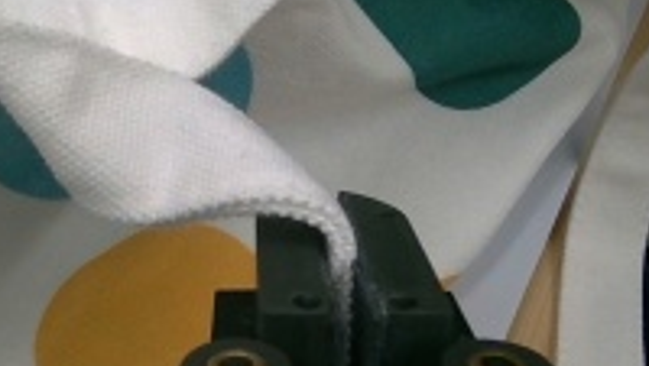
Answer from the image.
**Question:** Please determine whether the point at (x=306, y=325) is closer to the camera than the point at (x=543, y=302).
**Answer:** Yes

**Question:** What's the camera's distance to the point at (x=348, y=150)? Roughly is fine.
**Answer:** ~203mm

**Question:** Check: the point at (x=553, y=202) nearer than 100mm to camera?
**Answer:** No

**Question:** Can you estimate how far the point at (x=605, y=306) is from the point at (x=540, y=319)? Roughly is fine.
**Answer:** ~17mm

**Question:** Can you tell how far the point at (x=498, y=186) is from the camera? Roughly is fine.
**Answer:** ~212mm

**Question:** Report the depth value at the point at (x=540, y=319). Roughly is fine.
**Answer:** ~202mm

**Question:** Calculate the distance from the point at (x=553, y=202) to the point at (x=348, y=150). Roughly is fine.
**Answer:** ~67mm

